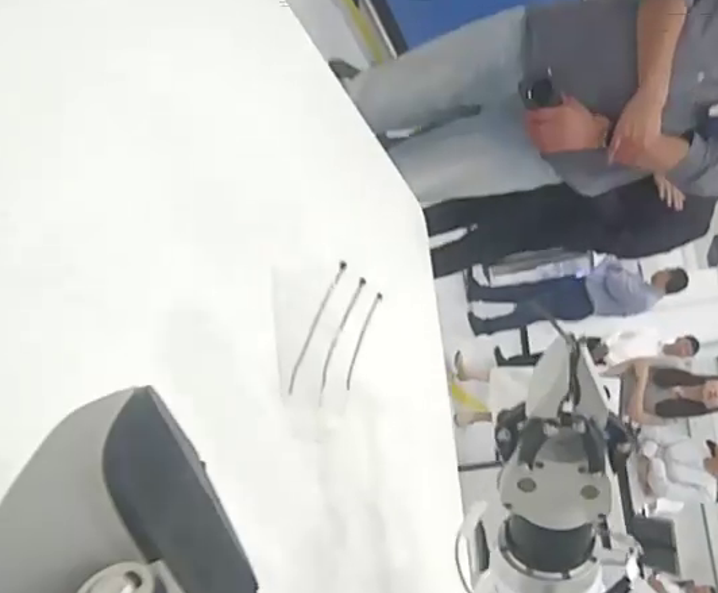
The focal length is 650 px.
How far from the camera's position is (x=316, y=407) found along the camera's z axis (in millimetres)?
501

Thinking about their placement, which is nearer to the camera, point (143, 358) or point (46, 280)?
point (46, 280)

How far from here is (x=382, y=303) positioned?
0.685 meters

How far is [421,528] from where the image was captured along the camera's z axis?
2.199 ft

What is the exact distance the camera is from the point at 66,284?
28.8 cm

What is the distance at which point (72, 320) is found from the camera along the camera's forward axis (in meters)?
0.286

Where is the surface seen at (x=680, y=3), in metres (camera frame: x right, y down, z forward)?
(0.581, -0.535, 1.124)

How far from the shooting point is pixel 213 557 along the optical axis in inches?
4.03

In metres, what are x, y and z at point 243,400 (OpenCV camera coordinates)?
(-0.070, 0.065, 0.401)

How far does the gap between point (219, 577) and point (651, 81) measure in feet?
4.212

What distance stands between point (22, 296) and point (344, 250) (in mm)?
369

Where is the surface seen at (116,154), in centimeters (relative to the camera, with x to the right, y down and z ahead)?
(-11.4, -6.6, 33.5)

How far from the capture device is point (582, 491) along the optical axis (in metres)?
0.346

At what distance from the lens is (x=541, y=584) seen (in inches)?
14.94

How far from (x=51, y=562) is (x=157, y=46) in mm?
350

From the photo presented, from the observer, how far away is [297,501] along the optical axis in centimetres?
44.1

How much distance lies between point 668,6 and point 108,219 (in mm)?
1164

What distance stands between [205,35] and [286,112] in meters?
0.109

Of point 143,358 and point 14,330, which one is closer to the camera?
point 14,330

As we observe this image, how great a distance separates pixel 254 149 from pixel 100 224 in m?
0.183
